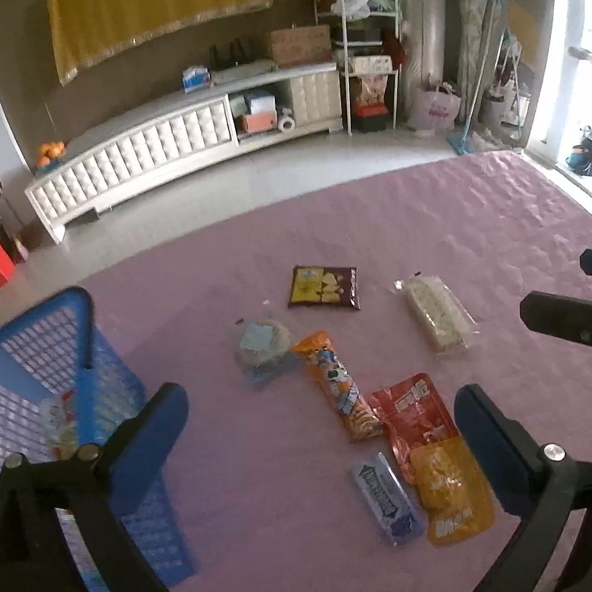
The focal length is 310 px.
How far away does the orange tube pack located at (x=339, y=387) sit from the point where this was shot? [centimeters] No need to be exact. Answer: Around 25 centimeters
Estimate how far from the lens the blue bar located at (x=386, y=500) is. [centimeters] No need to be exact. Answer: Around 19 centimeters
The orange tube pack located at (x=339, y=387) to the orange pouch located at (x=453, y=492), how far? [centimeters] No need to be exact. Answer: Around 13 centimeters
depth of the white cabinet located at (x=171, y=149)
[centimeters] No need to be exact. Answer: Around 128 centimeters
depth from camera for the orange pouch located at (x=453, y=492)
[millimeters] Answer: Around 196 millimeters
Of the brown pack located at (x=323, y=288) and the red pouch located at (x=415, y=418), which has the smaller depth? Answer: The red pouch
